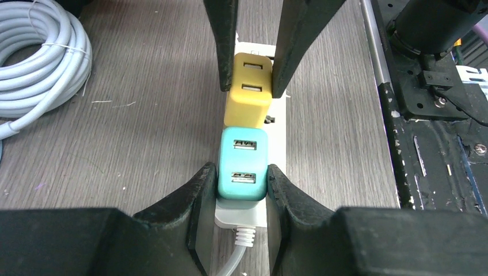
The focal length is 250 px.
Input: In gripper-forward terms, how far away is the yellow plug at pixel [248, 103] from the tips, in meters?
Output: About 0.028 m along the axis.
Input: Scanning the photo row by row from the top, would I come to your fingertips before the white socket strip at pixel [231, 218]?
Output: Yes.
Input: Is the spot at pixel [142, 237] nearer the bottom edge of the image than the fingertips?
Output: Yes.
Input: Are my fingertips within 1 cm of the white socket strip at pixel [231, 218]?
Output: No
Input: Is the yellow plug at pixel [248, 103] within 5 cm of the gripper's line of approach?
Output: Yes
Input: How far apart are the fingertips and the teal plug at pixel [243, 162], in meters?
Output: Roughly 0.022 m.
